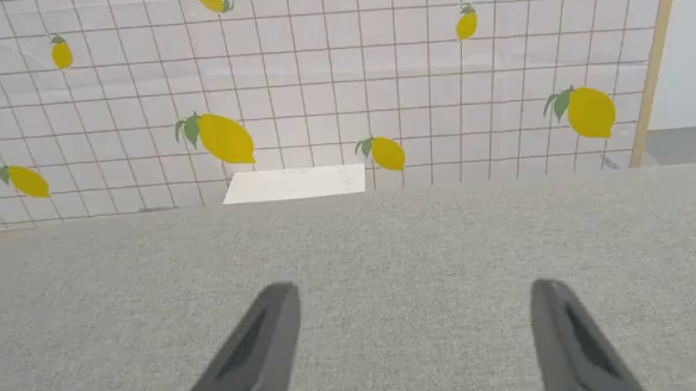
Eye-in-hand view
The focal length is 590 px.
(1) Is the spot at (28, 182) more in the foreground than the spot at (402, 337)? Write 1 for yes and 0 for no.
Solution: 0
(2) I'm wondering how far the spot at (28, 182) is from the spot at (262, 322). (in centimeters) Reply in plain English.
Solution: The distance separating the spot at (262, 322) and the spot at (28, 182) is roughly 107.6 cm.
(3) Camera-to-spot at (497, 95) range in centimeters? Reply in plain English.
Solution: The camera sees the spot at (497, 95) at a depth of 94.4 cm.
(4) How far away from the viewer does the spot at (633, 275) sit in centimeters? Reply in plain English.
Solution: Measured from the camera, the spot at (633, 275) is 32.4 cm away.
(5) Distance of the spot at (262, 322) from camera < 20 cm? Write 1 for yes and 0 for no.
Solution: 1
